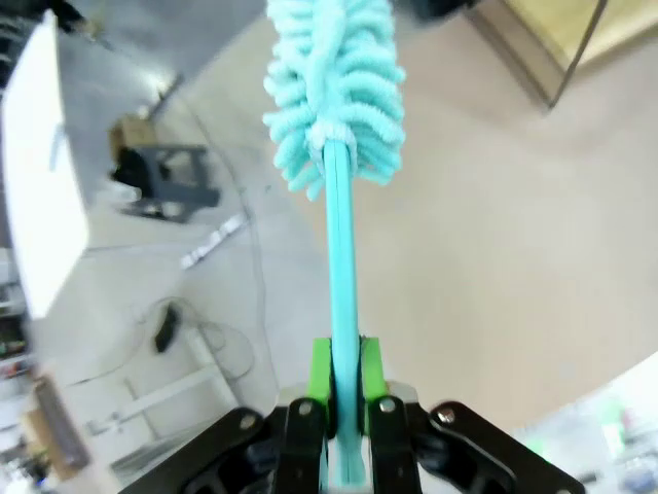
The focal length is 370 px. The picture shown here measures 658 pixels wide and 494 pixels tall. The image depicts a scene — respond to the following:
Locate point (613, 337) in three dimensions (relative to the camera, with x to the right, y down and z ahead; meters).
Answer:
(0.392, 0.117, 0.414)

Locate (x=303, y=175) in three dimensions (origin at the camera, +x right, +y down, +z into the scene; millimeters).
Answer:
(-13, -33, 157)

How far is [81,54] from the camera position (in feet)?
7.725

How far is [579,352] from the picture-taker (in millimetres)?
437

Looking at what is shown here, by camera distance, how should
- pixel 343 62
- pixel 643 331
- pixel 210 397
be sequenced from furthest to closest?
pixel 210 397
pixel 643 331
pixel 343 62

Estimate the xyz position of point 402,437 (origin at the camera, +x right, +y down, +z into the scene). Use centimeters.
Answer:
(1.8, 4.9, 9.0)

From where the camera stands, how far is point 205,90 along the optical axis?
1799 mm

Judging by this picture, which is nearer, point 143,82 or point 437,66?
point 437,66

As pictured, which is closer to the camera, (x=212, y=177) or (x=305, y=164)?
(x=305, y=164)

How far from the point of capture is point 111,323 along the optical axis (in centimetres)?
229.6

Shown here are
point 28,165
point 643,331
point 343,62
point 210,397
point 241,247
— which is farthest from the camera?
point 210,397

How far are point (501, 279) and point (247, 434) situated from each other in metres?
0.460

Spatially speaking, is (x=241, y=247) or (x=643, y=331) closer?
(x=643, y=331)

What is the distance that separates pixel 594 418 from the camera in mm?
532

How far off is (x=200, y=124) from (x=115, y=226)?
0.959 m

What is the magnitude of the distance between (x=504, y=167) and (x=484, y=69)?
14.6 cm

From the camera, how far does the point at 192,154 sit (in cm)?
170.9

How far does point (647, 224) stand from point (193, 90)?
207.9 cm

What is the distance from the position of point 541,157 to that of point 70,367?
3.783 metres

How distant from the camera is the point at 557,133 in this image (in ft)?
1.403

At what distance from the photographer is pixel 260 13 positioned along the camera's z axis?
1.658 m

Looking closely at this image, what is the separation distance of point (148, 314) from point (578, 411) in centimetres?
222.6

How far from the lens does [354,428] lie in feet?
0.407
